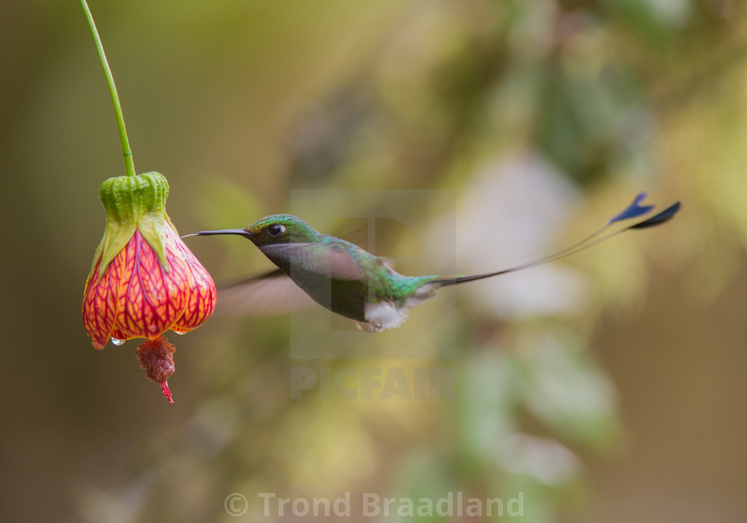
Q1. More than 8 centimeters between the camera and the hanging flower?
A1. Yes.

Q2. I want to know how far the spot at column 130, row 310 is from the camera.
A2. Somewhere near 17 centimeters.

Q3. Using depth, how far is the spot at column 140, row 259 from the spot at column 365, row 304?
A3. 5 centimeters

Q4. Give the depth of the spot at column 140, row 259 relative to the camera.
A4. That's 18 centimeters.

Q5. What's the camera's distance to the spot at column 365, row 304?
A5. It's about 21 centimeters away.

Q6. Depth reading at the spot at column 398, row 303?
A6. 22 centimeters from the camera.

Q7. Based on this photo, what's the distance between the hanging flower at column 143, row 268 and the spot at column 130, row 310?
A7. Approximately 1 centimeter.

